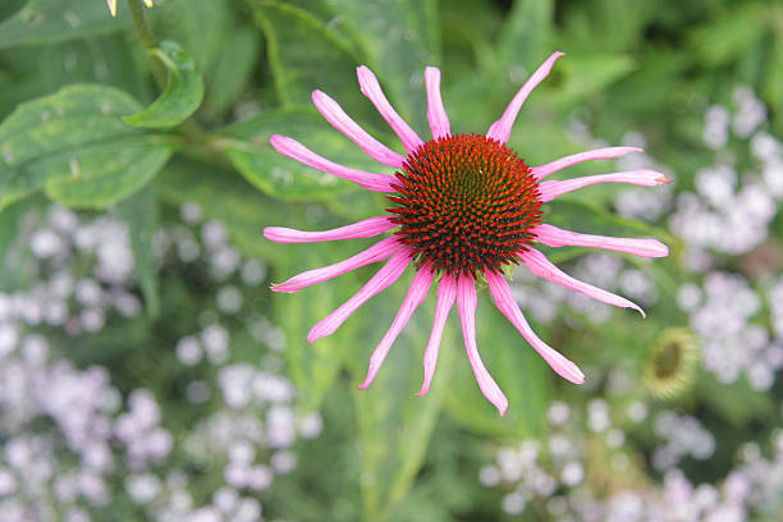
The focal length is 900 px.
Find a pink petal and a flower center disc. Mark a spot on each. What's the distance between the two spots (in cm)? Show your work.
Pink petal: at (471, 342), depth ~ 20.5 cm
Flower center disc: at (466, 204), depth ~ 22.1 cm
Gap in the image plane ~ 3.2 cm
Depth gap = 22.1 - 20.5 = 1.6 cm
Total distance = sqrt(gap in the image plane**2 + depth gap**2) = sqrt(3.2**2 + 1.6**2) = 3.6 cm
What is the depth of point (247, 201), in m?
0.317
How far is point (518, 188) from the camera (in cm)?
22.2
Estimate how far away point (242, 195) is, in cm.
31.8
